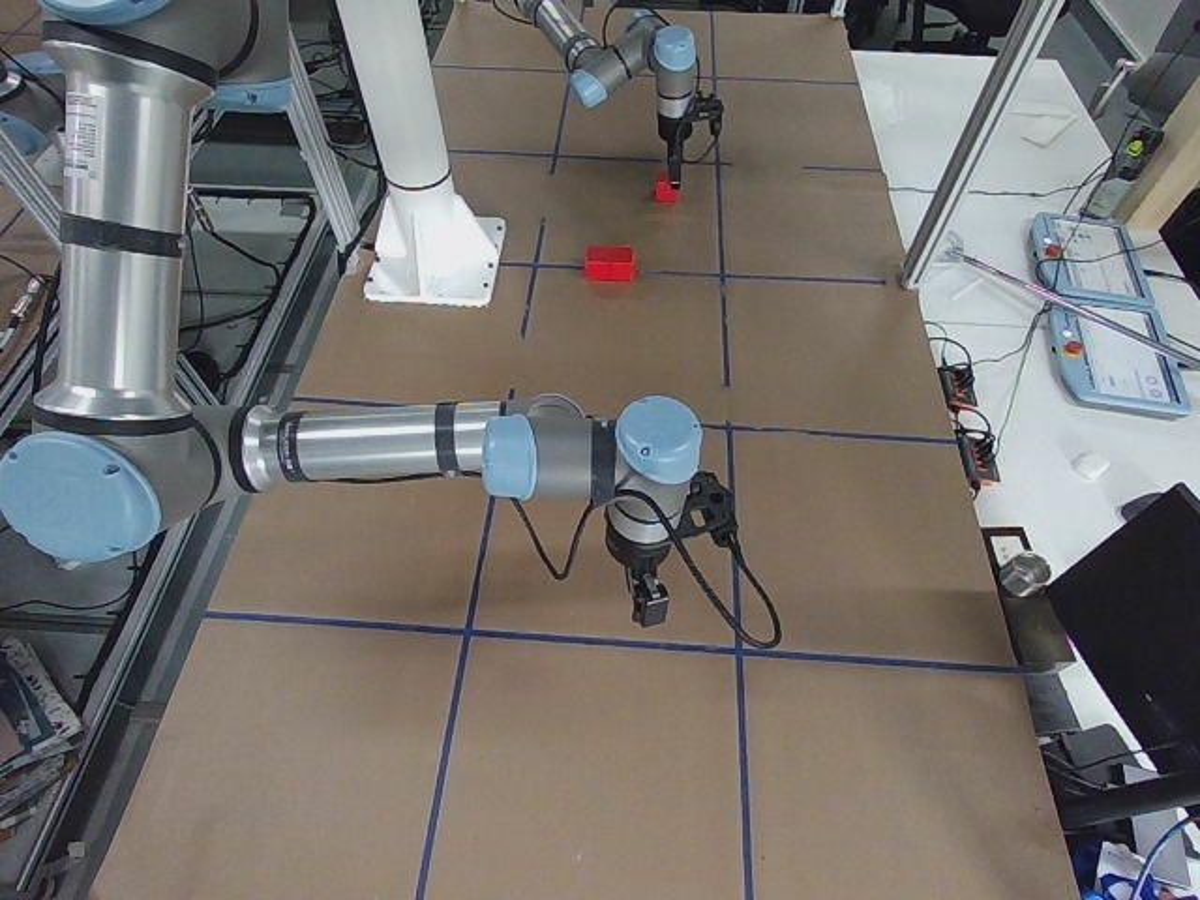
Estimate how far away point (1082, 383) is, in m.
1.40
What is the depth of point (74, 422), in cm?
55.7
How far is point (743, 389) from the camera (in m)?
1.29
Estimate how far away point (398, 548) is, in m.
1.10
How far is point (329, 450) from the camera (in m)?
0.72
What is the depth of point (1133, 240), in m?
1.68
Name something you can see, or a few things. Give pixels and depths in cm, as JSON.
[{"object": "black laptop", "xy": [1133, 608], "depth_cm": 85.6}, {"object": "stack of books", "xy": [40, 737], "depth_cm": 151.8}, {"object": "metal cup", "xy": [1024, 572], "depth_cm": 108.9}, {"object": "aluminium frame post", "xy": [1030, 30], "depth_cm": 101.9}]
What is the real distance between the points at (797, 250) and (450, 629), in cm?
107.0
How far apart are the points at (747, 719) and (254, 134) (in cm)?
347.5
